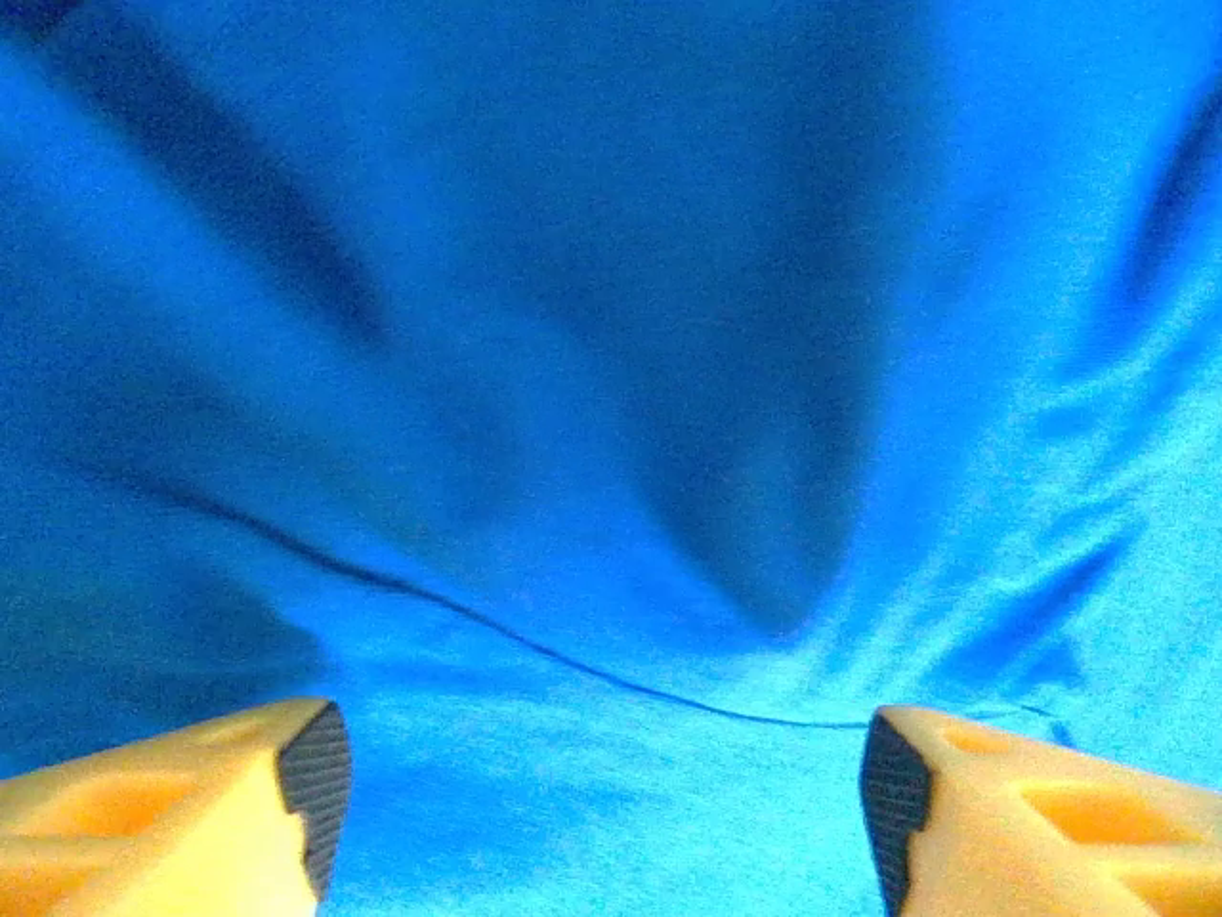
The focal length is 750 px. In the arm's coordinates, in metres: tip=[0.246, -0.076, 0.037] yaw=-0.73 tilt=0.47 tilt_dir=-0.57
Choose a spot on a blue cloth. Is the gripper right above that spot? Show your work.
Blue cloth: at (757, 352)
Where the gripper would land: (537, 644)
Error right in the image ~ 0.027 m
Error up in the image ~ 0.044 m
Image right, in the arm's axes = (cos(yaw), sin(yaw)) = (cos(-0.73), sin(-0.73)) = (0.745, -0.667)
Image up, in the arm's axes = (-sin(yaw), cos(yaw)) = (0.667, 0.745)
Move = error right * image right + error up * image up = 0.027 * (0.745, -0.667) + 0.044 * (0.667, 0.745) = (0.049, 0.015) m
New position = tip + move = (0.246, -0.076) + (0.049, 0.015) = (0.295, -0.061) m
Distance to move = sqrt(0.049**2 + 0.015**2) = 0.051 m
Lined up (within 0.02 m)? 0.051 >= 0.02, so no
